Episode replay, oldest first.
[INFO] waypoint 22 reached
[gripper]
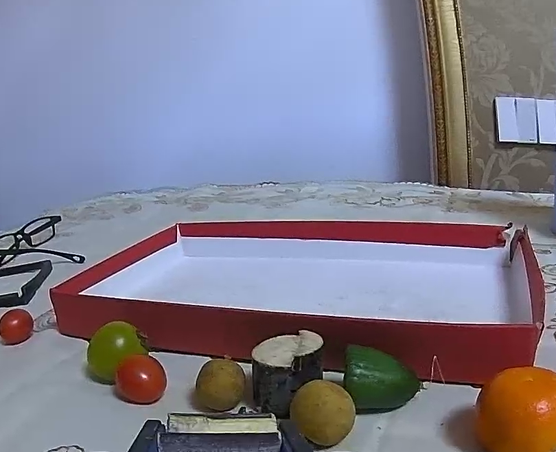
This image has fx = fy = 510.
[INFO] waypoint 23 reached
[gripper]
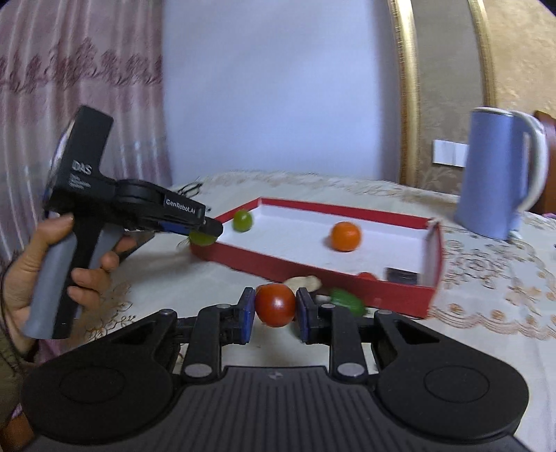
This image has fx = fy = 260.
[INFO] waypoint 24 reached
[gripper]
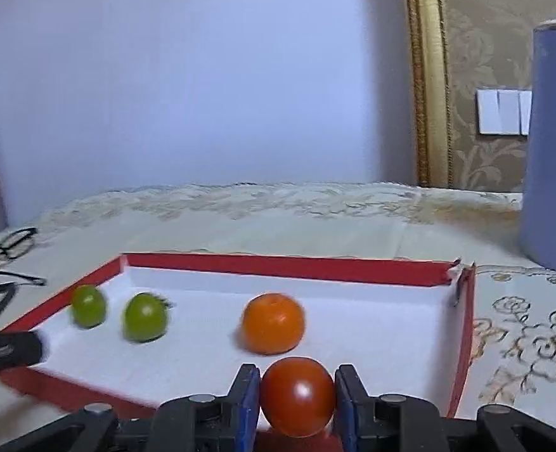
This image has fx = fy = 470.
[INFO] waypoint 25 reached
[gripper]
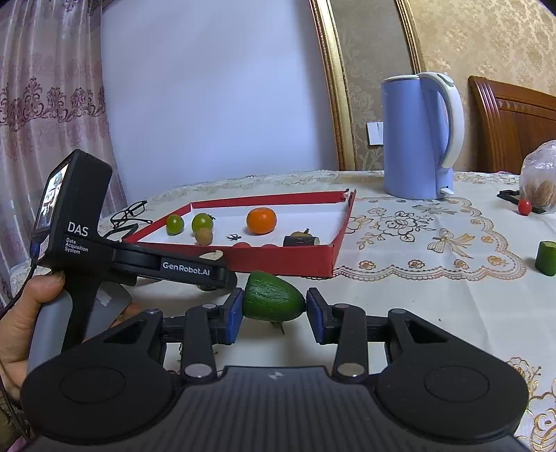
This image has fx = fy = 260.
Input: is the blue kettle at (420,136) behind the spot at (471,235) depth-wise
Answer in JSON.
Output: {"estimate": true}
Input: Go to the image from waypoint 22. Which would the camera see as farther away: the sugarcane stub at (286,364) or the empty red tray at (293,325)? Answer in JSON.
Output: {"estimate": "empty red tray"}
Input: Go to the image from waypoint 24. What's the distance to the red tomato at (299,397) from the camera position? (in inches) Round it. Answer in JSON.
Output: {"estimate_in": 5}
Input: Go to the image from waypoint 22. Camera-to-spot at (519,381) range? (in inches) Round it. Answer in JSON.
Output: {"estimate_in": 7}
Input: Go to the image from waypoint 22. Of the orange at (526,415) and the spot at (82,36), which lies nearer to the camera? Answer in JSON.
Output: {"estimate": "orange at (526,415)"}
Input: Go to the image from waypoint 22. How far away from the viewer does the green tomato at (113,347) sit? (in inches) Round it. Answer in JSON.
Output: {"estimate_in": 11}
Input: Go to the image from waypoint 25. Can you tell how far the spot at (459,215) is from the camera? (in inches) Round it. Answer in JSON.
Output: {"estimate_in": 13}
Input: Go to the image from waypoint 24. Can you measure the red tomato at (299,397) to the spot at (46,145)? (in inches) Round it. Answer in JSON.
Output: {"estimate_in": 52}
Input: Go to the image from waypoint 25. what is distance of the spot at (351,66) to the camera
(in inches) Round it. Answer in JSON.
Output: {"estimate_in": 32}
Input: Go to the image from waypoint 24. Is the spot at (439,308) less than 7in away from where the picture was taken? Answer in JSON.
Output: {"estimate": false}
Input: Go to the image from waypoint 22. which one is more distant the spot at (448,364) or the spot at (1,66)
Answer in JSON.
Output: {"estimate": "spot at (1,66)"}
